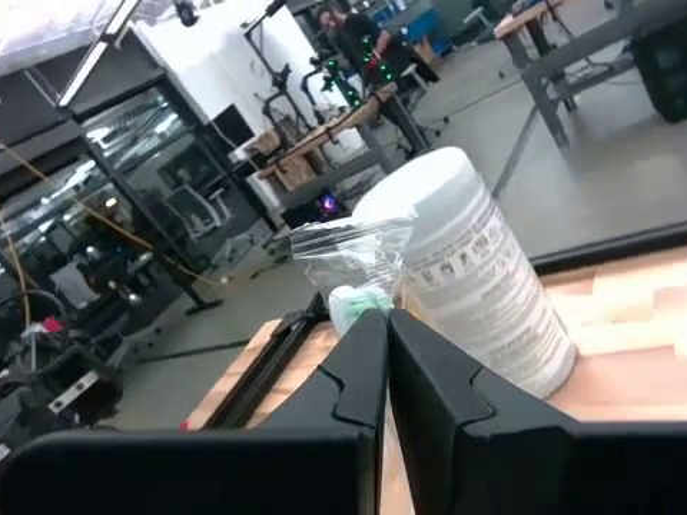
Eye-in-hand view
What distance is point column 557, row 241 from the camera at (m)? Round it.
About 2.14 m.
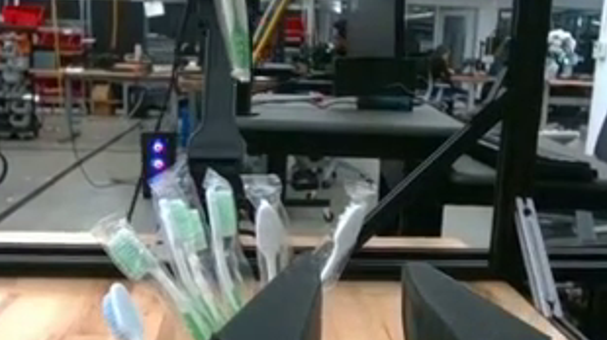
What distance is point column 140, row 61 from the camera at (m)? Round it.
About 4.46 m.
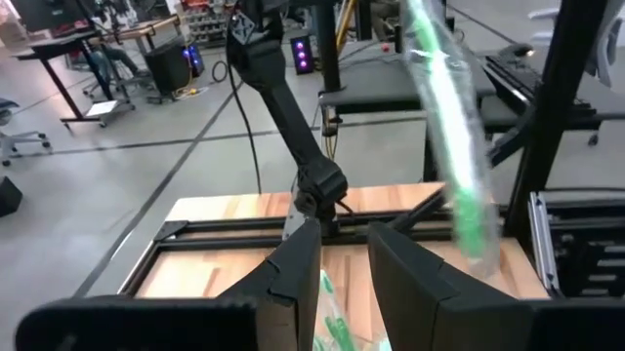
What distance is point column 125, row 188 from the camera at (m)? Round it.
About 2.60 m.
